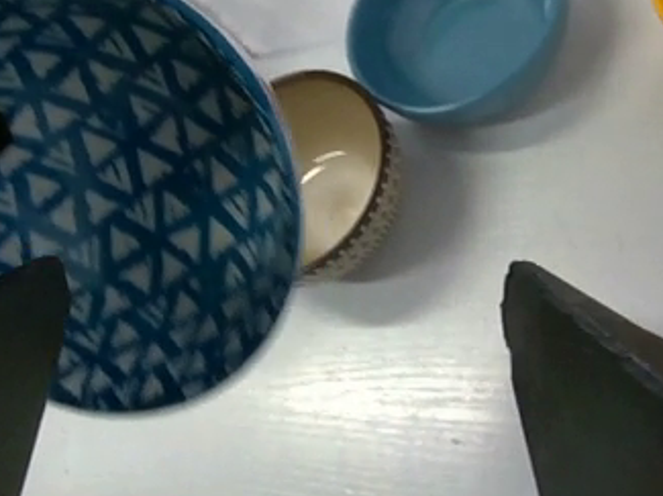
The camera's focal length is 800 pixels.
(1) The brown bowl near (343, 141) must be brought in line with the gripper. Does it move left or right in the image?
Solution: left
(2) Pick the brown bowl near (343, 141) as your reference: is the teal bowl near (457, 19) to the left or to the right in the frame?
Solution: right
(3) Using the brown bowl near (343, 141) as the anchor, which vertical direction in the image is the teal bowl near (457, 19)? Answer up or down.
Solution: up
